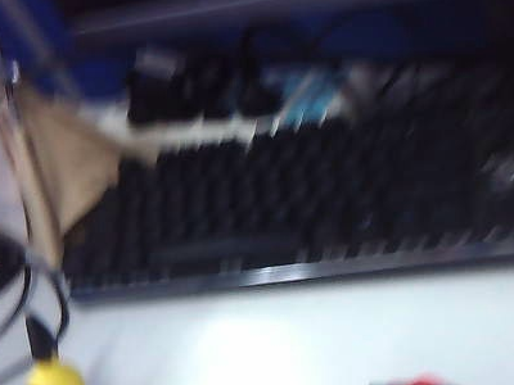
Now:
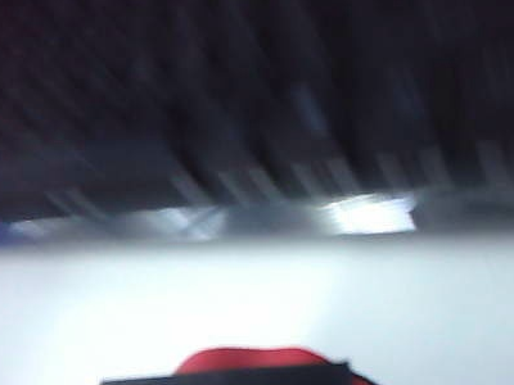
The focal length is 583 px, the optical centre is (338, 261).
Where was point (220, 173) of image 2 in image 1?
[324, 246]
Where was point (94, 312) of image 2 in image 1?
[233, 327]
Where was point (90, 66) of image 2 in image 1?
[241, 200]
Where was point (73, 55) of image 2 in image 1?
[228, 195]
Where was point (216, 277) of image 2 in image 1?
[307, 305]
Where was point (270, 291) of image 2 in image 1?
[339, 309]
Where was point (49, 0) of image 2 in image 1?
[205, 167]
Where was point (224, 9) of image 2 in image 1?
[318, 177]
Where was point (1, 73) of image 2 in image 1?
[176, 203]
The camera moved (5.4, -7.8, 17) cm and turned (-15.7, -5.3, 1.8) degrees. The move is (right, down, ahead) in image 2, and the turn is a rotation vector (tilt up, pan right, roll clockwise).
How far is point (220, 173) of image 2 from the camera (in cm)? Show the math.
In image 1: (324, 246)
Lens distortion: small
With the camera's turn undone = (324, 246) rotated by (15.7, 5.3, -1.8) degrees = (376, 80)
Parallax in x = 376 - 220 = 156 px
Pixels from centre = 376 - 338 = 38 px
Depth = (focal length * move right - pixels from centre * move ahead) / parallax = (583 * 5.4 - 38 * 17) / 156 = (3148.2 - 646) / 156 = 2502.2 / 156 = 16.0 cm
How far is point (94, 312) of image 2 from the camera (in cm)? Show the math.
In image 1: (233, 327)
Lens distortion: small
With the camera's turn undone = (233, 327) rotated by (15.7, 5.3, -1.8) degrees = (287, 169)
Parallax in x = 287 - 94 = 193 px
Pixels from centre = 287 - 338 = -51 px
Depth = (focal length * move right - pixels from centre * move ahead) / parallax = (583 * 5.4 - (-51) * 17) / 193 = (3148.2 - (-867)) / 193 = 4015.2 / 193 = 20.8 cm
